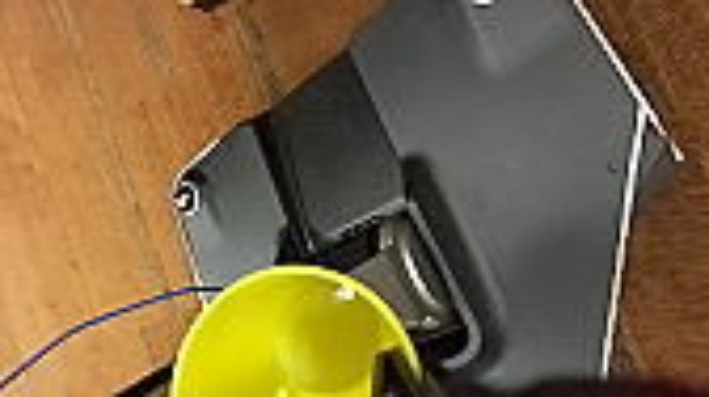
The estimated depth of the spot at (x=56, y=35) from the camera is 125 centimetres.
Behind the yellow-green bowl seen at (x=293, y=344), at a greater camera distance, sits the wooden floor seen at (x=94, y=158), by 107 centimetres.
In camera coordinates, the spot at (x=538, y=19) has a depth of 37 centimetres.
